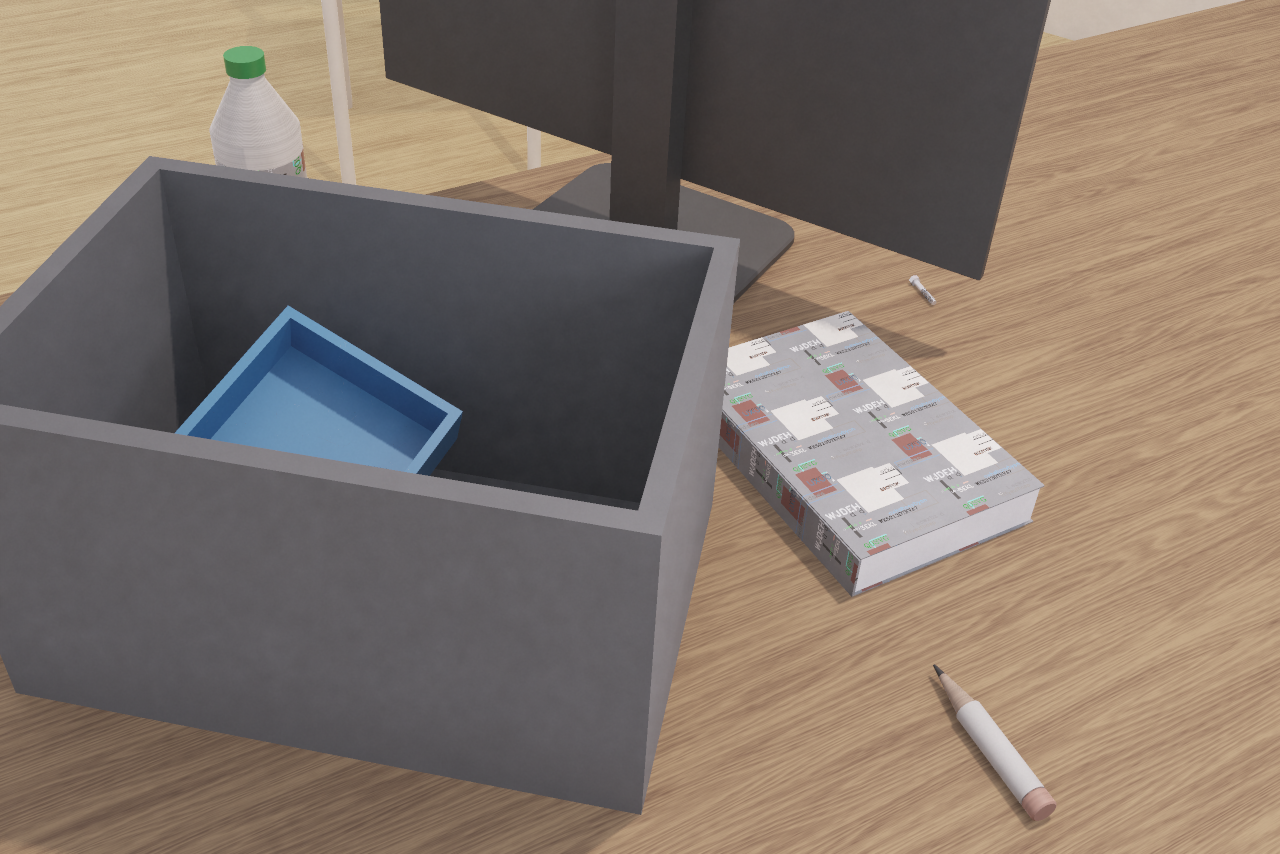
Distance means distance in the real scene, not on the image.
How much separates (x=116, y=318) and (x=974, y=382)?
25.13 inches

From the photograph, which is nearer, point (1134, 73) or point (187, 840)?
point (187, 840)

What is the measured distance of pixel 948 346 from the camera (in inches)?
43.61

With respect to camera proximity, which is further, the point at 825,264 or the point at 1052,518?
the point at 825,264

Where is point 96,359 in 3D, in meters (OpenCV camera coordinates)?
(-0.326, -0.040, 0.806)

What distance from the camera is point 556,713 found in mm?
711

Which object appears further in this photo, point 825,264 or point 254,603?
point 825,264

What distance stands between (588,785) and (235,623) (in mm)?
211

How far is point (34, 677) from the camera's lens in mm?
787

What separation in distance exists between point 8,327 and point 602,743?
1.265 feet

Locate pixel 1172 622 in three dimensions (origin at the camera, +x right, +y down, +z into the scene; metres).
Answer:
(0.350, 0.128, 0.883)

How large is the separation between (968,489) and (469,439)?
1.135ft

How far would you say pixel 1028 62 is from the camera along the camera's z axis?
0.937 metres

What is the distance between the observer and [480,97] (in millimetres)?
1227

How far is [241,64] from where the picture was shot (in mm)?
1009

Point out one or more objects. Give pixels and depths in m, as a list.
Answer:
- marker [999,751]: 0.779 m
- monitor [753,109]: 1.078 m

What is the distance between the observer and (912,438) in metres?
0.961

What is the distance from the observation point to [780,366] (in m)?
1.019
